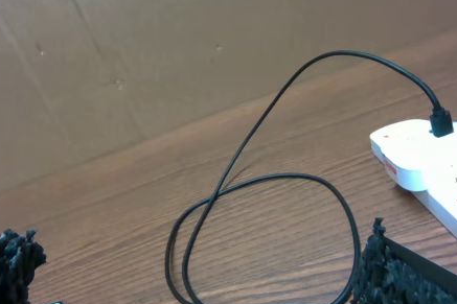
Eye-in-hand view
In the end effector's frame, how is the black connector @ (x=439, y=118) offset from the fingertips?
right: 0.192m, down: 0.035m, forward: 0.177m
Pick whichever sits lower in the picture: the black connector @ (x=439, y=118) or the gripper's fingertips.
the gripper's fingertips
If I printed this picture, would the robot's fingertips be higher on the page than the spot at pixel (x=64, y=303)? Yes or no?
yes
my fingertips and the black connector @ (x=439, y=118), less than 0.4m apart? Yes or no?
yes
